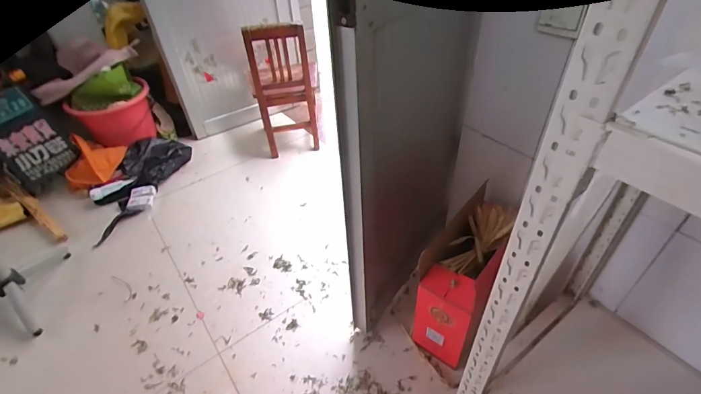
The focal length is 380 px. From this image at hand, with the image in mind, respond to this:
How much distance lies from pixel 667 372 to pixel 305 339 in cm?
85.0

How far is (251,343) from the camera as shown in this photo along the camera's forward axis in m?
1.067

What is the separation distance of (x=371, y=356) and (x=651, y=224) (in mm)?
718

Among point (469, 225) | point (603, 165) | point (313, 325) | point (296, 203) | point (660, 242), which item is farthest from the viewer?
point (296, 203)

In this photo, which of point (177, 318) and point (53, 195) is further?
point (53, 195)

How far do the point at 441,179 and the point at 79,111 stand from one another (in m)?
1.659

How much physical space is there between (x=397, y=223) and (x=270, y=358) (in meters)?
0.510

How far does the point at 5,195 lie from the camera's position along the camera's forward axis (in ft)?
4.675

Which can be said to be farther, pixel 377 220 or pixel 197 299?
pixel 197 299

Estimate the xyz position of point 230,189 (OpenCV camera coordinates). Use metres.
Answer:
(-0.518, -0.033, 1.618)

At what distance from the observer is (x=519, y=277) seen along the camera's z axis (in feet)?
1.725

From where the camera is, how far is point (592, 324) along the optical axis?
2.918 feet

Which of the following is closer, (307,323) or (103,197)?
(307,323)

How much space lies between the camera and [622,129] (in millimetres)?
340

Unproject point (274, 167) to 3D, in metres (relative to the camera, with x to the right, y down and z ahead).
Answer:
(-0.350, -0.138, 1.736)

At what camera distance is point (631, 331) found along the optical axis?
874 mm

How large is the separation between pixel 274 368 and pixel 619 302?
877mm

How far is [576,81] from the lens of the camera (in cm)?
35.1

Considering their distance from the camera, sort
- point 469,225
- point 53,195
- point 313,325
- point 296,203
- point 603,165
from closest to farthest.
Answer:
point 603,165, point 469,225, point 313,325, point 296,203, point 53,195

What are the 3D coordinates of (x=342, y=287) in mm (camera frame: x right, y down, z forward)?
(-25, 288, 1195)

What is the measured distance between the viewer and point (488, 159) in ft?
3.976

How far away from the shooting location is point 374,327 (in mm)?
1080

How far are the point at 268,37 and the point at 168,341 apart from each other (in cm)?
109.9
